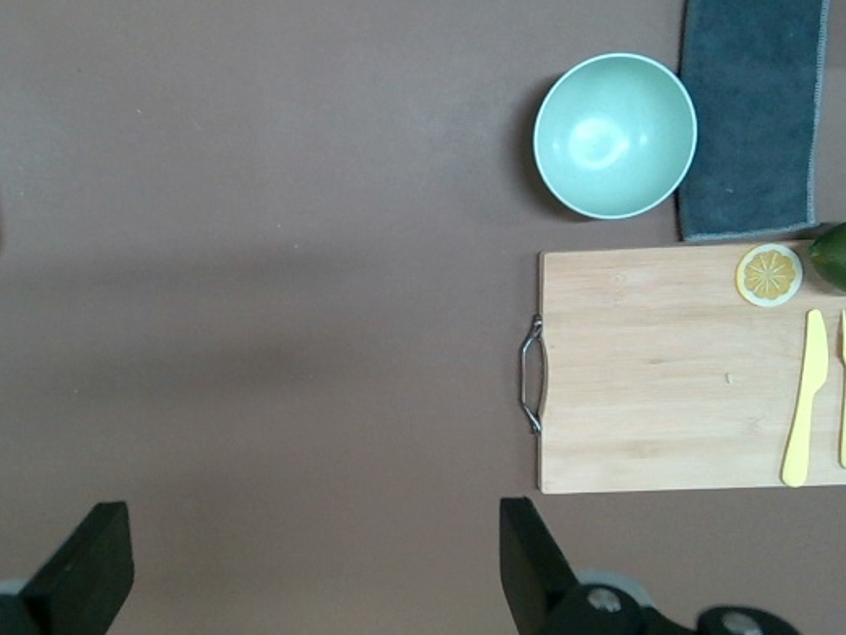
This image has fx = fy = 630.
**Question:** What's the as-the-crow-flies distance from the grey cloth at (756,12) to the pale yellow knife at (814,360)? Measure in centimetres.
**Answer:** 32.1 cm

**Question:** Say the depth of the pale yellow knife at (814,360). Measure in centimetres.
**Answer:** 58.0 cm

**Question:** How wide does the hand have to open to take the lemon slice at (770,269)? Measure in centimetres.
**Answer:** 5.9 cm

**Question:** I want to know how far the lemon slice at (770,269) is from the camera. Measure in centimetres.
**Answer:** 56.5 cm

